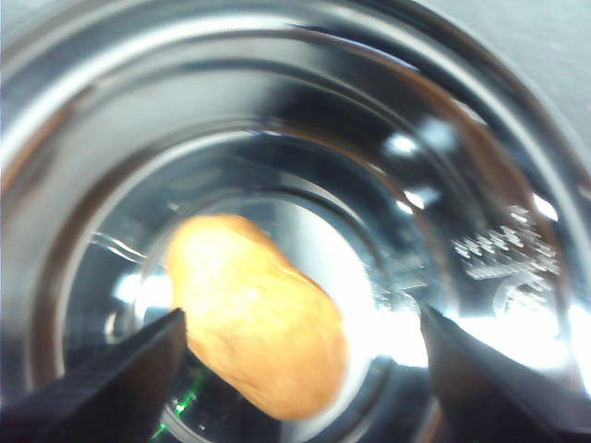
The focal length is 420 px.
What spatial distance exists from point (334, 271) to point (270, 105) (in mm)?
101

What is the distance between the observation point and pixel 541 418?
0.07 meters

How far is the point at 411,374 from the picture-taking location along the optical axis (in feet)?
0.68

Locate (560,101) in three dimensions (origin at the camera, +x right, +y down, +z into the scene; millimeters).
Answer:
(215, -100, 352)

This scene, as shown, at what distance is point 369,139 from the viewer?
201 mm

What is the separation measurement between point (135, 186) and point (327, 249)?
0.11 metres

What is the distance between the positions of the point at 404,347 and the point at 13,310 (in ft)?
0.56

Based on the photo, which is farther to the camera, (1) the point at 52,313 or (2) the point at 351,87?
(2) the point at 351,87

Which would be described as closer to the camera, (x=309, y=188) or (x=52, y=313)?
(x=52, y=313)

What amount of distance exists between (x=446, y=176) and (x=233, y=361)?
4.73 inches

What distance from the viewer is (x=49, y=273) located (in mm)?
159

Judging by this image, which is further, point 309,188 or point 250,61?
point 309,188

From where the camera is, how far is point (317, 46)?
163 mm

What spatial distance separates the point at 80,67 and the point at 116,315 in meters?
0.10

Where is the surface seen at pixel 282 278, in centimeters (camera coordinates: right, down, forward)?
(-0.8, 2.1, 15.0)

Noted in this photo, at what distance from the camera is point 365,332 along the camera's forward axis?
0.23 m

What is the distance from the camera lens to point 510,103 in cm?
15.7

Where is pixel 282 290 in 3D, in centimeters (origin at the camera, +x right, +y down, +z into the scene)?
(-0.8, 2.5, 14.9)

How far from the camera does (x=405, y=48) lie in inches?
6.21

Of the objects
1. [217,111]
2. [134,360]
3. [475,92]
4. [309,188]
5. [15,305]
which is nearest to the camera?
[134,360]

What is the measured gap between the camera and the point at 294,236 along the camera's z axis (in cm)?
24.1

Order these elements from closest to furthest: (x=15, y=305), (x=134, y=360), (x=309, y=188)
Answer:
(x=134, y=360) → (x=15, y=305) → (x=309, y=188)

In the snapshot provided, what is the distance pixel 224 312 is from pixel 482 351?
0.09m
